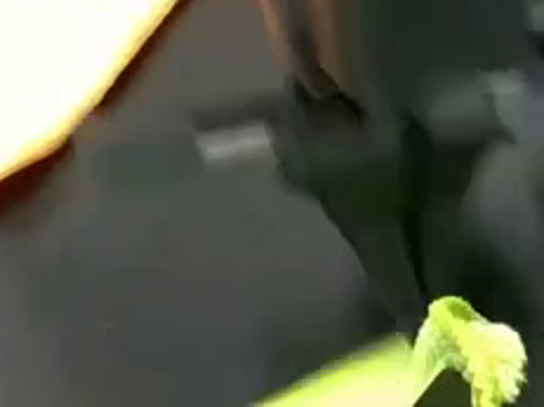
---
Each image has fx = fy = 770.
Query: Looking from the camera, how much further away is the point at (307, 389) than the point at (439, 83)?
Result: About 9 cm
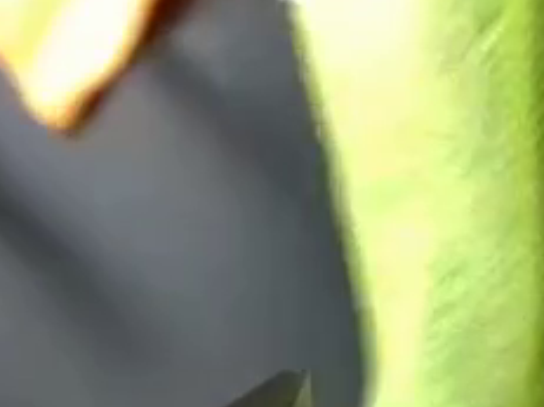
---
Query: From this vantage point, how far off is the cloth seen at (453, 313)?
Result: About 10 cm
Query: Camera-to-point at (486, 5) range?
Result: About 9 cm
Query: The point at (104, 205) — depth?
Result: About 34 cm
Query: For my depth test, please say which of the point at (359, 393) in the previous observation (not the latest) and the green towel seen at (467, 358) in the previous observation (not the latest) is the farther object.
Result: The point at (359, 393) in the previous observation (not the latest)
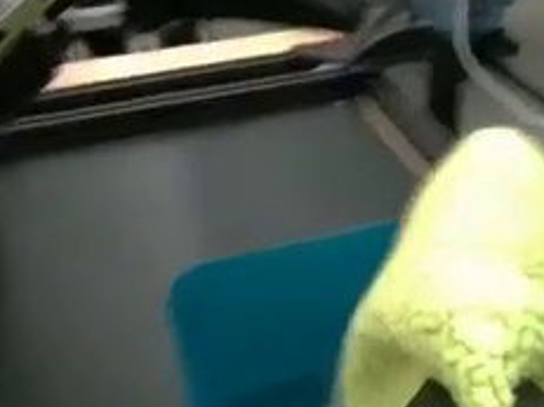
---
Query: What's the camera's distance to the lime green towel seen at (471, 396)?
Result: About 9 cm
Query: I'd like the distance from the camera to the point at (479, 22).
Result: About 265 cm
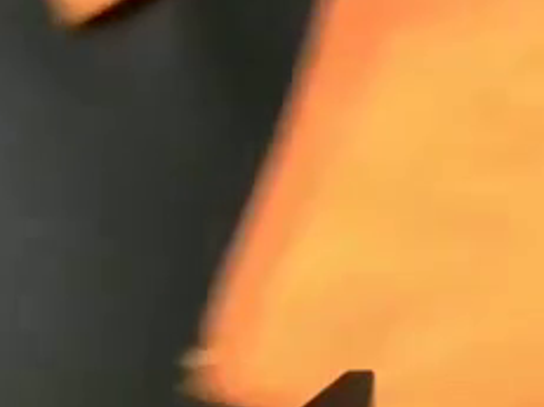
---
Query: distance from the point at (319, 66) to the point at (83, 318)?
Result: About 11 cm
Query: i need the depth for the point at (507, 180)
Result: About 20 cm
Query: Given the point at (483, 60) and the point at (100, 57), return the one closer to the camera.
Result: The point at (483, 60)
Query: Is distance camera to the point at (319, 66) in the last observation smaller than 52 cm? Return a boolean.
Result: True
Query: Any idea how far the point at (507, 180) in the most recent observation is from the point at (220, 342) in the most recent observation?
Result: About 9 cm
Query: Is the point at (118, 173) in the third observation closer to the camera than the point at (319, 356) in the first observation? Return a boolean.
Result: False
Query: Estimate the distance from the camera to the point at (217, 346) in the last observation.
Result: About 21 cm
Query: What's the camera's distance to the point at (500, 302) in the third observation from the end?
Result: About 9 cm
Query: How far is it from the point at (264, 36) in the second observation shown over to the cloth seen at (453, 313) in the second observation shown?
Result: About 24 cm
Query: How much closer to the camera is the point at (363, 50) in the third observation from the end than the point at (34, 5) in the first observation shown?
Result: 37 cm
